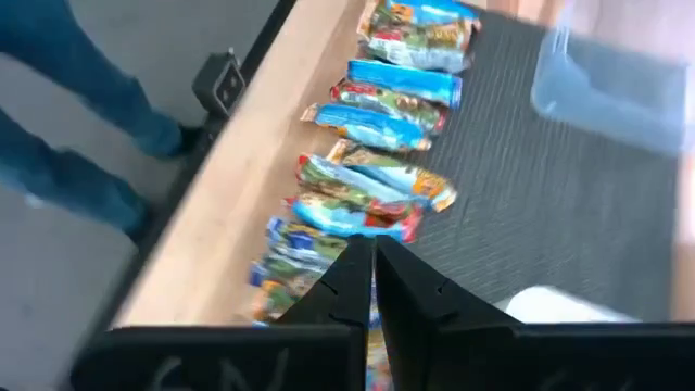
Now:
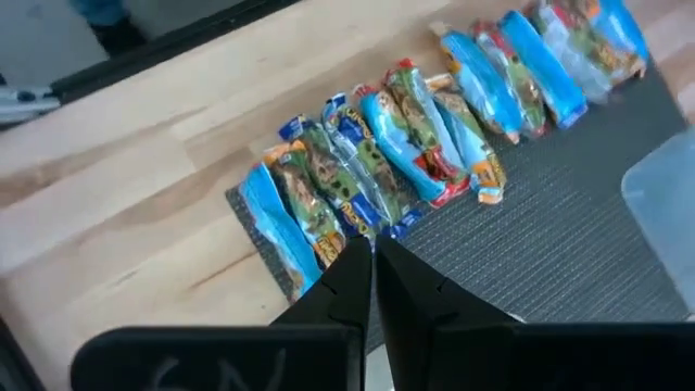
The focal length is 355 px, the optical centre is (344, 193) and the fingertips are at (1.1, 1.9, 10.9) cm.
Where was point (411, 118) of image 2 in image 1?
[338, 195]
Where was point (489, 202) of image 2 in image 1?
[448, 204]
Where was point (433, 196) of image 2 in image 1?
[400, 238]
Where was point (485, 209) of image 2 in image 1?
[450, 211]
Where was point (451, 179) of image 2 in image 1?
[402, 216]
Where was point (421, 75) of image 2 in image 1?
[322, 156]
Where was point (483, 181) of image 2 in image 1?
[430, 194]
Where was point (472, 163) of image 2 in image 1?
[411, 188]
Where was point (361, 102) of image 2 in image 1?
[294, 212]
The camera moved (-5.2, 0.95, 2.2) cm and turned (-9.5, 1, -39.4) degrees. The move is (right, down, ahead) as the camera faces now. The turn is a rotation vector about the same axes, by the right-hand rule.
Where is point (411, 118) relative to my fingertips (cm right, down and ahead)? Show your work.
Same point in image 1: (338, 195)
Lens distortion: small
With the camera's turn undone = (338, 195) rotated by (9.5, -1, 39.4) degrees = (352, 134)
Disparity in x = 352 − 411 = -59 px
Pixels from centre = 352 − 344 = 8 px
Depth = (focal length × move right − pixels from centre × move ahead) ÷ disparity = (355 × (-5.2) − 8 × 2.2) ÷ (-59) = (-1846 − 17.6) ÷ (-59) = -1863.6 ÷ (-59) = 31.6 cm
Right of the camera = (x − centre x) × depth ÷ focal length = (411 − 344) × 31.6 ÷ 355 = 6.0 cm
Down from the camera = (y − centre y) × depth ÷ focal length = (118 − 193) × 31.6 ÷ 355 = -6.7 cm
From the fingertips = (right, down, depth) − fingertips = (6.0, -6.7, 31.6) − (1.1, 1.9, 10.9) = (4.9, -8.6, 20.7) cm
Is that point where the fingertips would close? no
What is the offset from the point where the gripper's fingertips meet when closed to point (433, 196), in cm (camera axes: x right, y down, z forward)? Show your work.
Same point in image 1: (400, 238)
Lens distortion: small
With the camera's turn undone = (400, 238) rotated by (9.5, -1, 39.4) degrees = (372, 206)
Disparity in x = 372 − 433 = -61 px
Pixels from centre = 372 − 344 = 28 px
Depth = (focal length × move right − pixels from centre × move ahead) ÷ disparity = (355 × (-5.2) − 28 × 2.2) ÷ (-61) = (-1846 − 61.6) ÷ (-61) = -1907.6 ÷ (-61) = 31.3 cm
Right of the camera = (x − centre x) × depth ÷ focal length = (433 − 344) × 31.3 ÷ 355 = 7.8 cm
Down from the camera = (y − centre y) × depth ÷ focal length = (196 − 193) × 31.3 ÷ 355 = 0.3 cm
From the fingertips = (right, down, depth) − fingertips = (7.8, 0.3, 31.3) − (1.1, 1.9, 10.9) = (6.7, -1.6, 20.4) cm
Is that point where the fingertips would close? no
